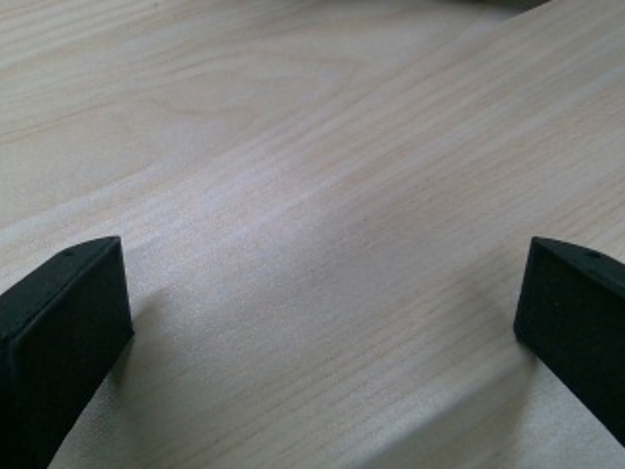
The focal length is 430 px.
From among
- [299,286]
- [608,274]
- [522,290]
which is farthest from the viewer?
[299,286]

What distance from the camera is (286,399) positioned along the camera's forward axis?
0.112 m

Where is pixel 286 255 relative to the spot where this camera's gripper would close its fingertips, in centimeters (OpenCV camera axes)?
(-1.1, -0.1, 1.8)

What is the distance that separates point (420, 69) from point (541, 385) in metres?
0.123

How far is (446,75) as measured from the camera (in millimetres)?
174

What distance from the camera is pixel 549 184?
0.496 feet

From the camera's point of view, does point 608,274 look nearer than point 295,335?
Yes

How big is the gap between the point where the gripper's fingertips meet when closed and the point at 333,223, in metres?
0.027

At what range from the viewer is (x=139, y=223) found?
0.133m

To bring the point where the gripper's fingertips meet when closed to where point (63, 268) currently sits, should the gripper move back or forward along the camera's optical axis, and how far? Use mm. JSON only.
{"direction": "back", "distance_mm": 37}

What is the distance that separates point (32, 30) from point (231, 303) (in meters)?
0.151

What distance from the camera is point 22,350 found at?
2.29 inches

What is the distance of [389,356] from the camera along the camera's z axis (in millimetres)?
120

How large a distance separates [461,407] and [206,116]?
0.127m

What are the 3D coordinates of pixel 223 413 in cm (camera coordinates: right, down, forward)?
(-2.3, 4.7, 10.9)

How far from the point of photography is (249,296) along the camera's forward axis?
0.125m

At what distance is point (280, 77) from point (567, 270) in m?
0.126

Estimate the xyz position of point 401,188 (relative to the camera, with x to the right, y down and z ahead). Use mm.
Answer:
(30, -16, 146)

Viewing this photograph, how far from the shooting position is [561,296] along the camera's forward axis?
8.4cm

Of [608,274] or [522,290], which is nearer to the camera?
[608,274]

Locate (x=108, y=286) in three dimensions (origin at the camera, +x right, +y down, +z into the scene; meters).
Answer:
(-0.043, 0.011, 0.086)

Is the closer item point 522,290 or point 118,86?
point 522,290

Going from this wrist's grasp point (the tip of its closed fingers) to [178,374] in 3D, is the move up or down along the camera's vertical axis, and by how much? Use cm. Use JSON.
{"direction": "down", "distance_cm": 3.0}

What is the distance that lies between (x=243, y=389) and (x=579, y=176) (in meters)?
0.134

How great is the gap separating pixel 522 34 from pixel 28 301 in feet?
0.685

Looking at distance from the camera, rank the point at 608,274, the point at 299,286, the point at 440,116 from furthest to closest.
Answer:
the point at 440,116
the point at 299,286
the point at 608,274

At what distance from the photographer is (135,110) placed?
15.5 centimetres
